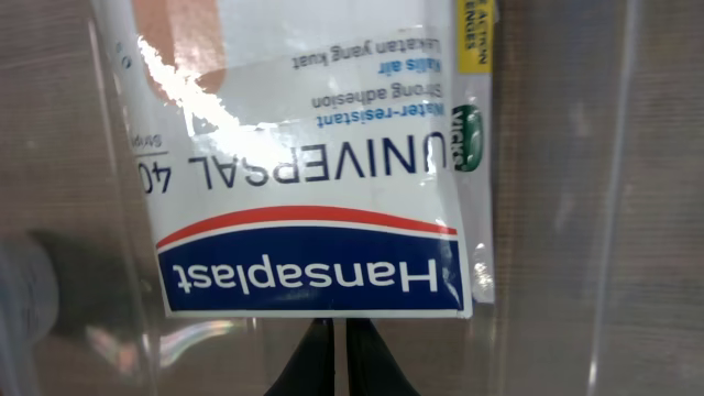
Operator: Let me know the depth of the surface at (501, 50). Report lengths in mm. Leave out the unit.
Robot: 137
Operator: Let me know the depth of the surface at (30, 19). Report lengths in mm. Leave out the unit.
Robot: 163
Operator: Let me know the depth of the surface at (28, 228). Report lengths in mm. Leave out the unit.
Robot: 185
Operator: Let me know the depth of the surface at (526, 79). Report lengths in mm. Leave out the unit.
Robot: 138
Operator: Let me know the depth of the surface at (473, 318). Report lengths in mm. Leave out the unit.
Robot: 160
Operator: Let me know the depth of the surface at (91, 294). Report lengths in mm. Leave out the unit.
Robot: 187
